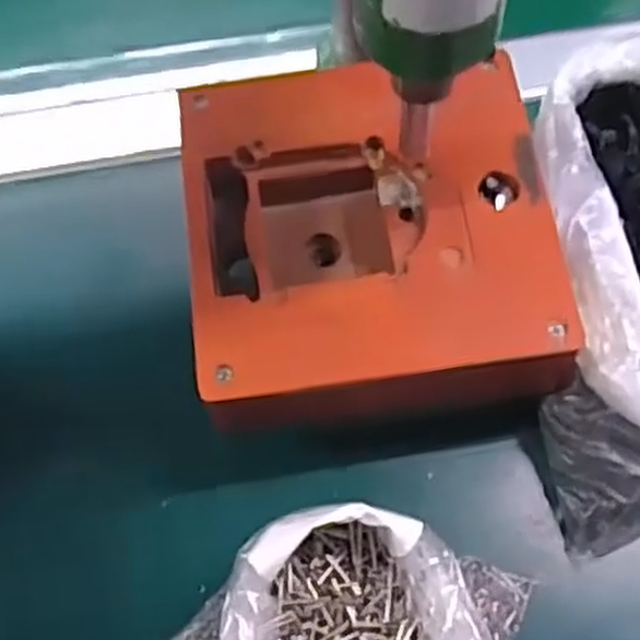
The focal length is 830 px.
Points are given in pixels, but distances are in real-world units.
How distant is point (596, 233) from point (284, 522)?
179mm

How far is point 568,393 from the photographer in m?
0.341

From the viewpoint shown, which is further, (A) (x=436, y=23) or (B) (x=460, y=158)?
(B) (x=460, y=158)

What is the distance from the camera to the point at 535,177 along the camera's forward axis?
347mm

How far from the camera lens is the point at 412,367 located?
0.331 metres

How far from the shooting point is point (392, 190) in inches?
14.31

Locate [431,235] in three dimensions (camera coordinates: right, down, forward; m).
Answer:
(0.046, -0.034, 0.343)

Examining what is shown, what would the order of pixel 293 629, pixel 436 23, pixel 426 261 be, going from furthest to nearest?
pixel 426 261
pixel 293 629
pixel 436 23

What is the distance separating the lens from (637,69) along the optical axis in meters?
0.390

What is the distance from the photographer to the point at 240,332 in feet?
1.073

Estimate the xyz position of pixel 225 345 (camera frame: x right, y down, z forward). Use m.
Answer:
(-0.036, 0.010, 0.325)

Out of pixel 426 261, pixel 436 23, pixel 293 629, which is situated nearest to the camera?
pixel 436 23

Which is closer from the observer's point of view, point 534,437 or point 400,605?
point 400,605

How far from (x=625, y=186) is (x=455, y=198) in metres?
0.104

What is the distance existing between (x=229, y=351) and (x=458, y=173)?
0.406 feet

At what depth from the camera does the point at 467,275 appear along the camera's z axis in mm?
336

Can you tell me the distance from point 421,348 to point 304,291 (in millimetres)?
52

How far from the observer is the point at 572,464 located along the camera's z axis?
13.55 inches

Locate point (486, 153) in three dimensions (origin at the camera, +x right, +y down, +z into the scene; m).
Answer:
(0.072, -0.071, 0.359)

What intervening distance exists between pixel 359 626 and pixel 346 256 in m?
0.159

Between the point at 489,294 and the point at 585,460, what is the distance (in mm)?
82

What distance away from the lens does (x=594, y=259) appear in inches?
13.74

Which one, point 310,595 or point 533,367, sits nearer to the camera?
point 310,595
